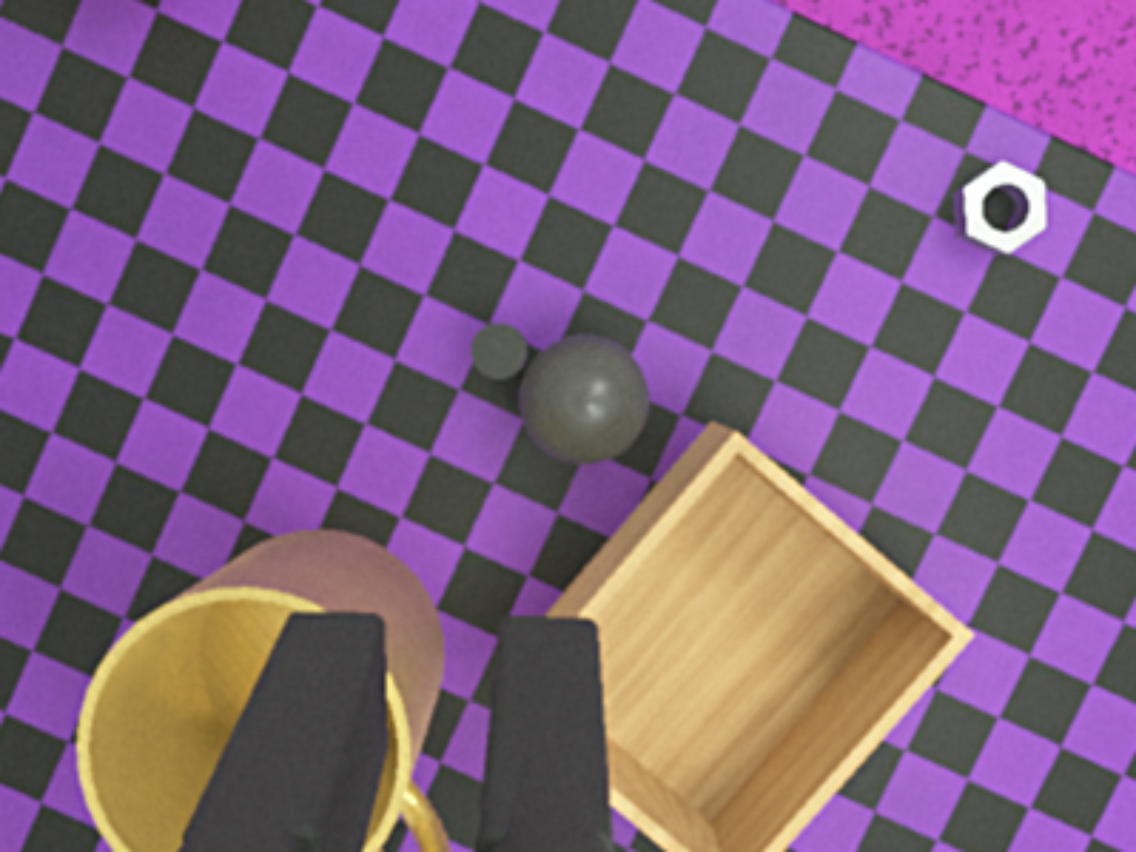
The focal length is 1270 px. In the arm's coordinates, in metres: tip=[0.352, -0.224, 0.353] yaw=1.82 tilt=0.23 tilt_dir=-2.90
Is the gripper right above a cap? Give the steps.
Cap: at (499, 351)
Going straight down, the gripper lands at: (519, 447)
Gap right in the picture: about -0.007 m
Gap up in the picture: about 0.033 m
Picture right, in the arm's axes = (cos(yaw), sin(yaw)) = (cos(1.82), sin(1.82)) = (-0.247, 0.969)
Picture up, in the arm's axes = (-sin(yaw), cos(yaw)) = (-0.969, -0.247)
Move = gap right * picture right + gap up * picture up = -0.007 * (-0.247, 0.969) + 0.033 * (-0.969, -0.247) = (-0.030, -0.015) m
Goal = tip + move = (0.352, -0.224) + (-0.030, -0.015) = (0.322, -0.239) m
Length of the move = sqrt((-0.030)^2 + (-0.015)^2) = 0.034 m
Lined up (within 0.02 m)? 0.034 >= 0.02, so no
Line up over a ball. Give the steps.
Ball: at (585, 400)
Going straight down, the gripper lands at: (519, 447)
Gap right in the picture: about 0.021 m
Gap up in the picture: about 0.018 m
Picture right, in the arm's axes = (cos(yaw), sin(yaw)) = (cos(1.82), sin(1.82)) = (-0.247, 0.969)
Picture up, in the arm's axes = (-sin(yaw), cos(yaw)) = (-0.969, -0.247)
Move = gap right * picture right + gap up * picture up = 0.021 * (-0.247, 0.969) + 0.018 * (-0.969, -0.247) = (-0.023, 0.016) m
Goal = tip + move = (0.352, -0.224) + (-0.023, 0.016) = (0.329, -0.208) m
Length of the move = sqrt((-0.023)^2 + 0.016^2) = 0.028 m
Lined up already (within 0.02 m)? 0.028 >= 0.02, so no
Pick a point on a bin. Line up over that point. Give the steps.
Bin: at (747, 656)
Going straight down, the gripper lands at: (519, 447)
Gap right in the picture: about 0.081 m
Gap up in the picture: about -0.071 m
Picture right, in the arm's axes = (cos(yaw), sin(yaw)) = (cos(1.82), sin(1.82)) = (-0.247, 0.969)
Picture up, in the arm's axes = (-sin(yaw), cos(yaw)) = (-0.969, -0.247)
Move = gap right * picture right + gap up * picture up = 0.081 * (-0.247, 0.969) + (-0.071) * (-0.969, -0.247) = (0.049, 0.096) m
Goal = tip + move = (0.352, -0.224) + (0.049, 0.096) = (0.401, -0.128) m
Length of the move = sqrt(0.049^2 + 0.096^2) = 0.108 m
Lined up already (within 0.02 m)? 0.108 >= 0.02, so no
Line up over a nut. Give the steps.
Nut: at (1023, 200)
Going straight down, the gripper lands at: (519, 447)
Gap right in the picture: about 0.168 m
Gap up in the picture: about 0.087 m
Picture right, in the arm's axes = (cos(yaw), sin(yaw)) = (cos(1.82), sin(1.82)) = (-0.247, 0.969)
Picture up, in the arm's axes = (-sin(yaw), cos(yaw)) = (-0.969, -0.247)
Move = gap right * picture right + gap up * picture up = 0.168 * (-0.247, 0.969) + 0.087 * (-0.969, -0.247) = (-0.126, 0.141) m
Goal = tip + move = (0.352, -0.224) + (-0.126, 0.141) = (0.226, -0.083) m
Length of the move = sqrt((-0.126)^2 + 0.141^2) = 0.189 m
Lined up already (within 0.02 m)? 0.189 >= 0.02, so no
